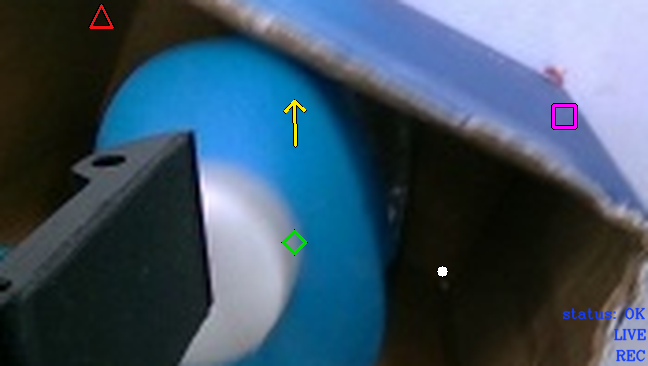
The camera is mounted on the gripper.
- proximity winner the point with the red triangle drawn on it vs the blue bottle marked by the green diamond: The blue bottle marked by the green diamond.
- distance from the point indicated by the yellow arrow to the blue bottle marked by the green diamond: 3.3 centimeters.
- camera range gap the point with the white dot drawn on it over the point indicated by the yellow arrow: 17.1 centimeters.
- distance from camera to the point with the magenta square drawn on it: 23.1 centimeters.
